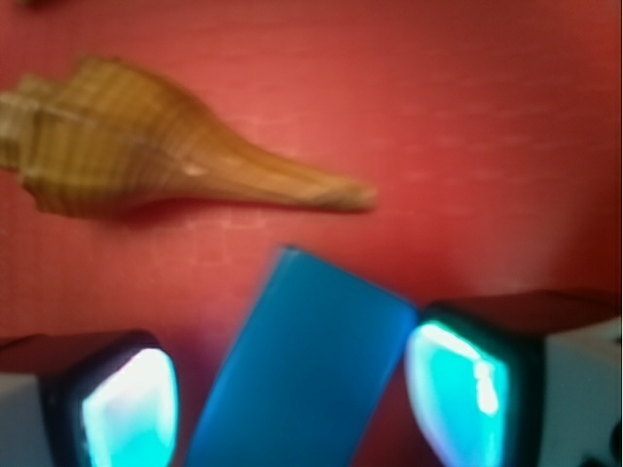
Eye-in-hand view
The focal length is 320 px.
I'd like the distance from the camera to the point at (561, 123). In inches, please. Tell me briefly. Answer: The point at (561, 123) sits about 3.0 inches away.
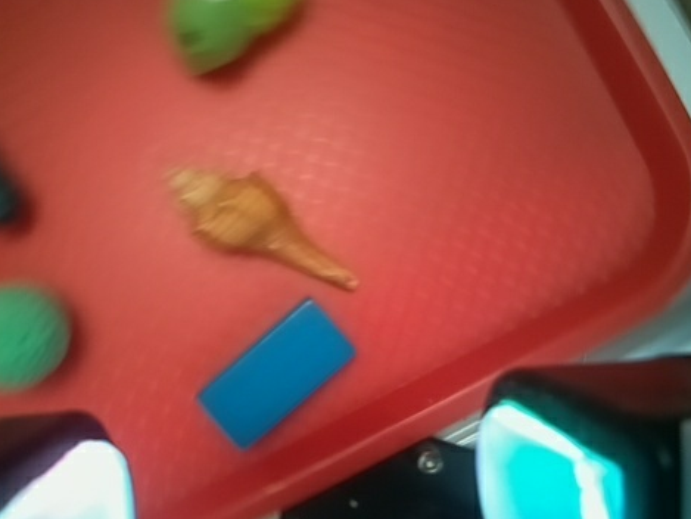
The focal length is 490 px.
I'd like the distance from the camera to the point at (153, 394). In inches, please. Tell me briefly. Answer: The point at (153, 394) sits about 7.8 inches away.
